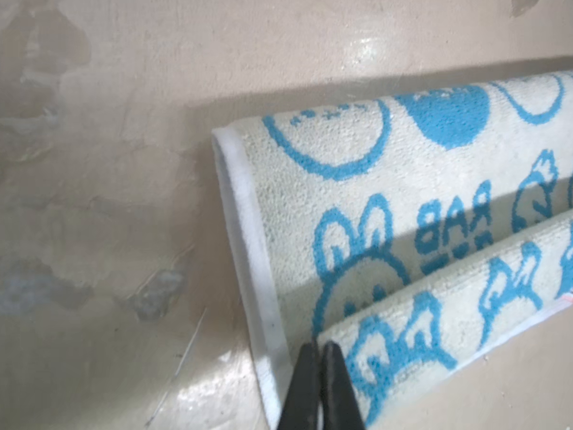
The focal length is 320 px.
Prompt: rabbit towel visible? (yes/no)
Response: Yes.

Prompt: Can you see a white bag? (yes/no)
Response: No.

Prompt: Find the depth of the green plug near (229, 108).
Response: I don't see a green plug.

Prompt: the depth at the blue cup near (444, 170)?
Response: I'd need a view that shows the blue cup, and this one doesn't.

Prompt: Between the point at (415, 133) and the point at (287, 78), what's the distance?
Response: 5.7 cm.

